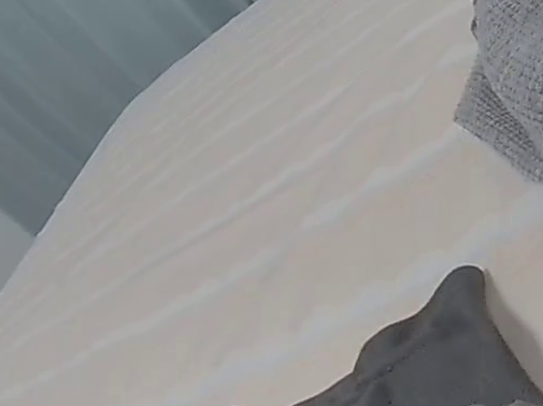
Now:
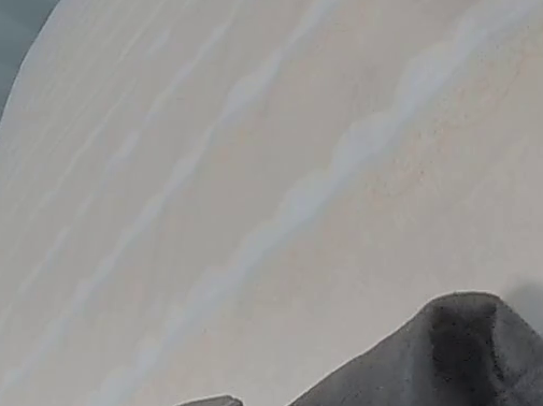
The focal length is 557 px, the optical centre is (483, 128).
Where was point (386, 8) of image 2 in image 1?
out of view
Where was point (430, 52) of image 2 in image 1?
out of view
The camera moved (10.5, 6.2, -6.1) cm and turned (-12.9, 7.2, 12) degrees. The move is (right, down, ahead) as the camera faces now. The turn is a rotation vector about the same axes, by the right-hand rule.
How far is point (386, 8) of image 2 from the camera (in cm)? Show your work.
Same point in image 1: out of view, so can't triangulate
Depth ≈ 19.2 cm
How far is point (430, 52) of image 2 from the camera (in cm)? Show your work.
Same point in image 1: out of view, so can't triangulate
Depth ≈ 16.7 cm
